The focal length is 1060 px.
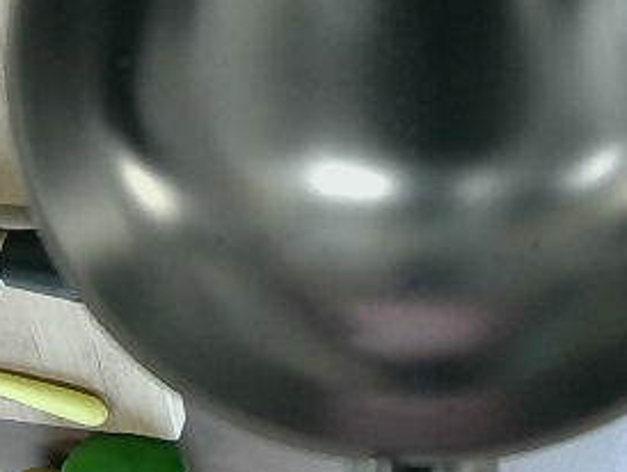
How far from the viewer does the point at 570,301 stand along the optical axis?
0.14 m

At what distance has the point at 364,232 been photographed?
0.14 meters

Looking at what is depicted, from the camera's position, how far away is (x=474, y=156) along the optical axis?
0.14m

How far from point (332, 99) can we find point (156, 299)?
0.04 m

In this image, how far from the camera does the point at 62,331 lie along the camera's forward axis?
515 millimetres

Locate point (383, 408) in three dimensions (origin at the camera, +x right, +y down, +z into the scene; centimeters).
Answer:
(0.9, 2.2, 13.7)

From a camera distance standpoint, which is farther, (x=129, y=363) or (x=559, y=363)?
(x=129, y=363)

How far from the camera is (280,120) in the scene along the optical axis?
0.14 m

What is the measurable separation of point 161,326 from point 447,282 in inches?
1.53

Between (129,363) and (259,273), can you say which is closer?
(259,273)

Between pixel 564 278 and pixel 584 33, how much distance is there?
0.111 feet

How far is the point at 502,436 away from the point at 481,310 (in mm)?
16

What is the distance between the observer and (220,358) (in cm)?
14.3

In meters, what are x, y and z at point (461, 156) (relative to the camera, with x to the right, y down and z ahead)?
(0.020, -0.011, 0.140)

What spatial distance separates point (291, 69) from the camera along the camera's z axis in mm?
140

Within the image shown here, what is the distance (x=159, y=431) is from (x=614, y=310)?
44.6 centimetres

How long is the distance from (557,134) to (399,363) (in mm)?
37

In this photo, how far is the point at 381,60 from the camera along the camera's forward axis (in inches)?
5.51

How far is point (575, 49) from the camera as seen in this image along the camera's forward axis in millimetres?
143

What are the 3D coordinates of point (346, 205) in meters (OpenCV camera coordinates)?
(0.004, -0.004, 0.140)

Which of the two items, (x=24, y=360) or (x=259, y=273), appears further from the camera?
(x=24, y=360)
